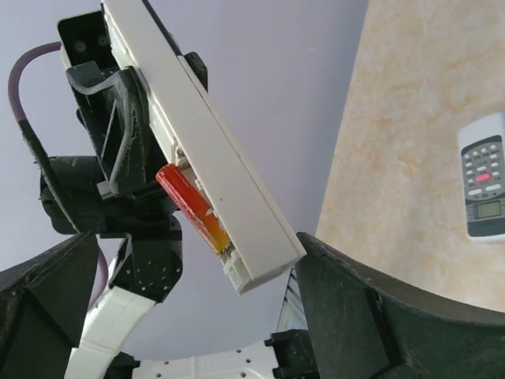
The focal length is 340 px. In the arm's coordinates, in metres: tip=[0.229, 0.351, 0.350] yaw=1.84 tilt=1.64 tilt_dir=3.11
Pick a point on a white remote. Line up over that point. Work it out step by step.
White remote: at (495, 200)
Going straight down, the gripper lands: right of the image
Error right in the image ≈ -0.011 m
Error up in the image ≈ 0.162 m
Image right, in the arm's axes = (cos(yaw), sin(yaw)) = (cos(1.84), sin(1.84)) = (-0.266, 0.964)
Image up, in the arm's axes = (-sin(yaw), cos(yaw)) = (-0.964, -0.266)
Move = error right × image right + error up × image up = -0.011 × (-0.266, 0.964) + 0.162 × (-0.964, -0.266) = (-0.153, -0.054) m
Target = tip + move = (0.229, 0.351) + (-0.153, -0.054) = (0.076, 0.297) m
Distance to move = √((-0.153)² + (-0.054)²) = 0.162 m
Lined up before the move (within 0.02 m)? 0.162 ≥ 0.02, so no
